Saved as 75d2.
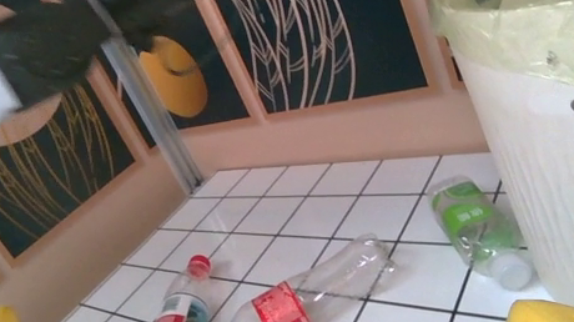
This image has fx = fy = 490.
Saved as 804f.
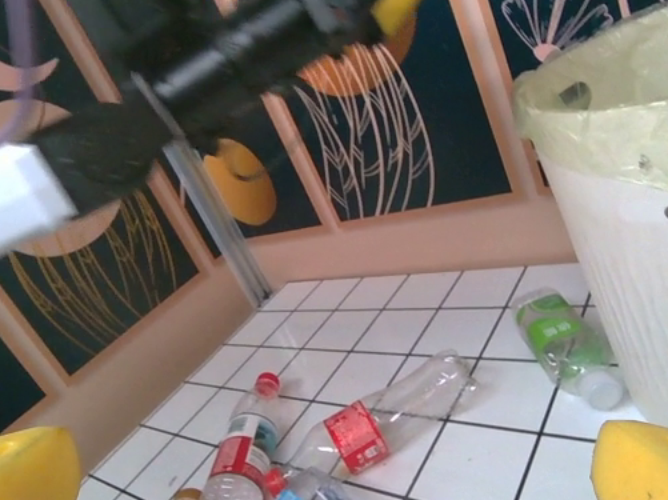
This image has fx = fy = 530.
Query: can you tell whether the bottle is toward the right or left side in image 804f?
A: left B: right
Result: B
